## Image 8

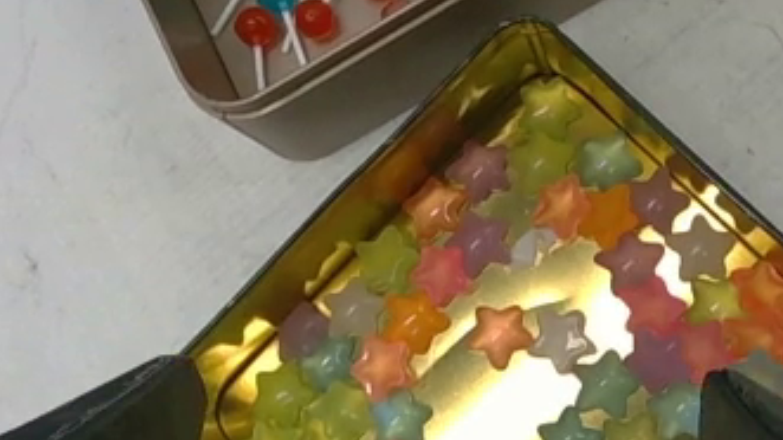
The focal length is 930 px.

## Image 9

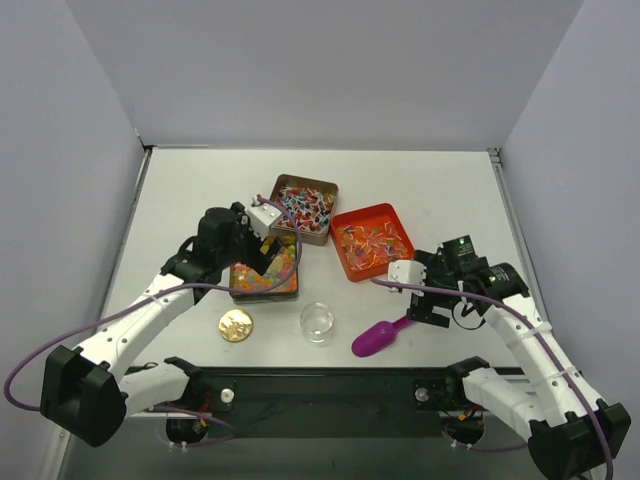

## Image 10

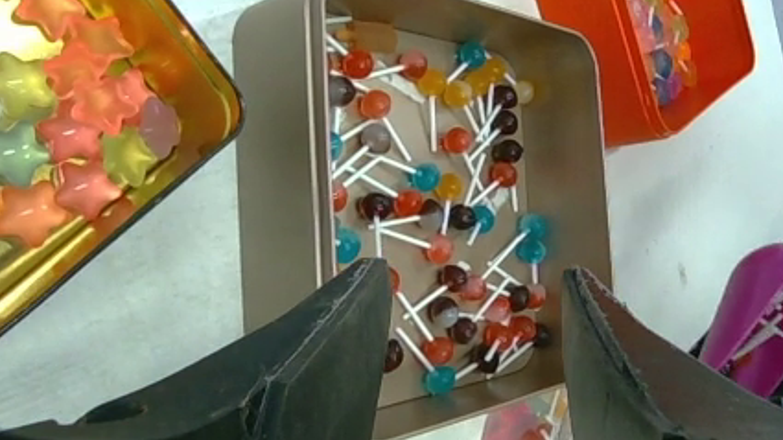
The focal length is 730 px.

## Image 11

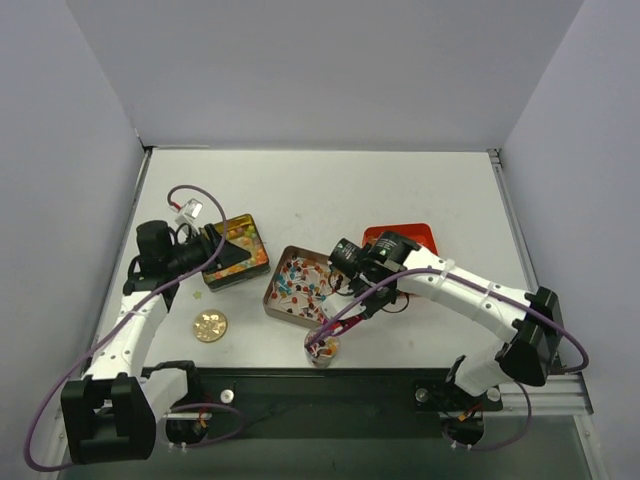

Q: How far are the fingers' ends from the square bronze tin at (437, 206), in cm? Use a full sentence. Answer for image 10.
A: Measured from the fingertips, the square bronze tin at (437, 206) is 20.8 centimeters away.
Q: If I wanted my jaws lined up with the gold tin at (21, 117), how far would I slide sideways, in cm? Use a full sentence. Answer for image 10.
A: The arm's lateral step to align the jaws with the gold tin at (21, 117) is 14.9 centimeters to the left.
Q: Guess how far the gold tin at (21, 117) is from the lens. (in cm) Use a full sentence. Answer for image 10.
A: The camera sees the gold tin at (21, 117) at a depth of 23.1 centimeters.
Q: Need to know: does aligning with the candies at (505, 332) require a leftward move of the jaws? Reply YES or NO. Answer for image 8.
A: NO
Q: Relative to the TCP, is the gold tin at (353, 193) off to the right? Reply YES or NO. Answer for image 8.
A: NO
